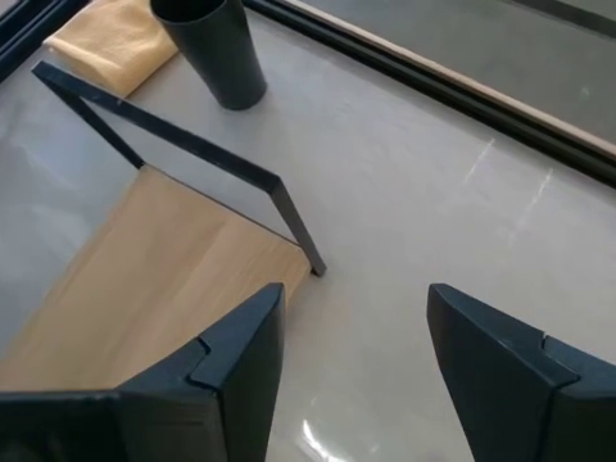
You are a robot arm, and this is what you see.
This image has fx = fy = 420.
lateral correction for the black cup @ 205,23 ... Left.
remaining stroke from the fingertips to the black cup @ 205,23 ... 29.0 cm.
gripper line to the black cup @ 205,23, vertical (wrist cam) ... 9.5 cm up.
